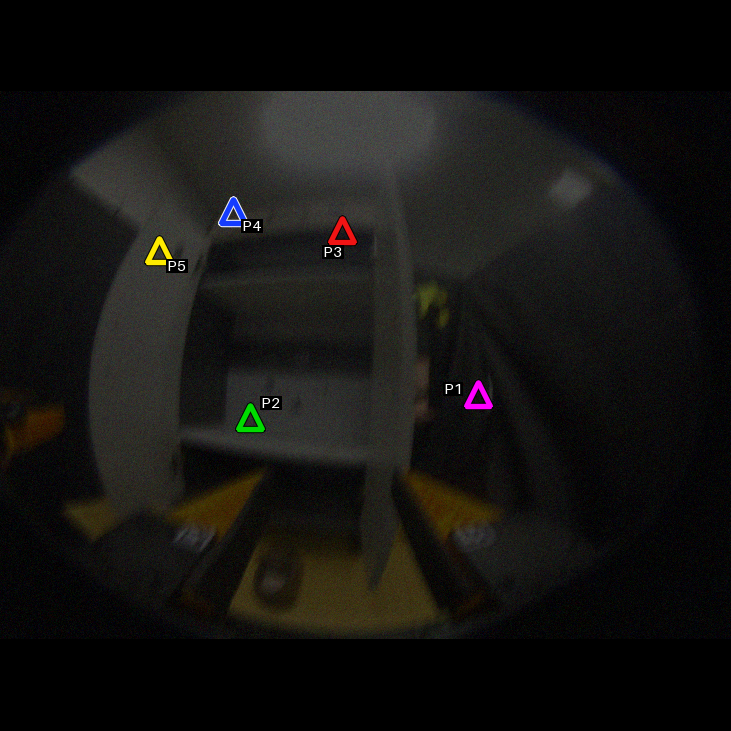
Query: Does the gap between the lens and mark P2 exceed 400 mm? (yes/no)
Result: yes
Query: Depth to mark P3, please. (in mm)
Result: In camera coordinates, mark P3 has a depth of 564 mm.
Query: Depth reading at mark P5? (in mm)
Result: Mark P5 appears at a camera distance of 315 mm.
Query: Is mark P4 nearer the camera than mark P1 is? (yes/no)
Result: yes
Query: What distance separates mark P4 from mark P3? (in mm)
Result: The straight-line distance between mark P4 and mark P3 is 393 mm.
